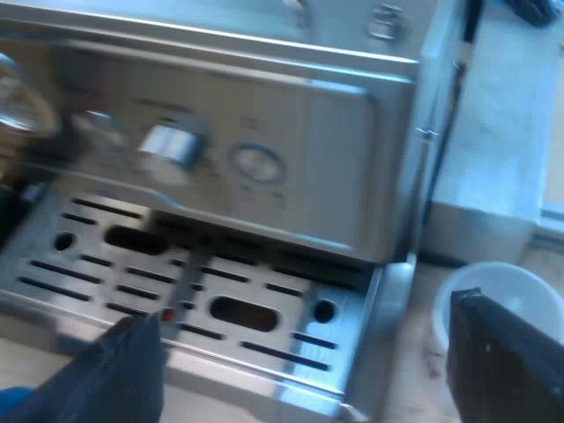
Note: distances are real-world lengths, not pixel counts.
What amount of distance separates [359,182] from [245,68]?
0.084 meters

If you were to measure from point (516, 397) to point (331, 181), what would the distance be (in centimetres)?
20.7

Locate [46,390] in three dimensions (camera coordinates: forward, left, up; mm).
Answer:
(77, 35, -24)

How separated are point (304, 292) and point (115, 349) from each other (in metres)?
0.312

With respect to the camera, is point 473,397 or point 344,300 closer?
point 473,397

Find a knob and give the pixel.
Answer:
[167,144]

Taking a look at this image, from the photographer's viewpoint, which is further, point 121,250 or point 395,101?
point 121,250

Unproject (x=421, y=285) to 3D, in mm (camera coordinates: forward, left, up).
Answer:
(457, -111, -55)

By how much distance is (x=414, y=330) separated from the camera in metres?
0.435

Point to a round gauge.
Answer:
(256, 163)

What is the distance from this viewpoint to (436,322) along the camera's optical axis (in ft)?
1.118

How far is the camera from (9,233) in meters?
0.453

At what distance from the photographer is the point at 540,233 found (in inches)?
17.75

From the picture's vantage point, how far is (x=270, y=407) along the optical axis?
36.9cm

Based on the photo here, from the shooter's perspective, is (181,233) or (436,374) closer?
(436,374)

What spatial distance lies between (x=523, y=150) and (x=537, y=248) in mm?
91

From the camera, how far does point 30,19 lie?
10.24 inches

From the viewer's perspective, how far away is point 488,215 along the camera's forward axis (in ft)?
1.312

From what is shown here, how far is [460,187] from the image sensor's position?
0.416 metres
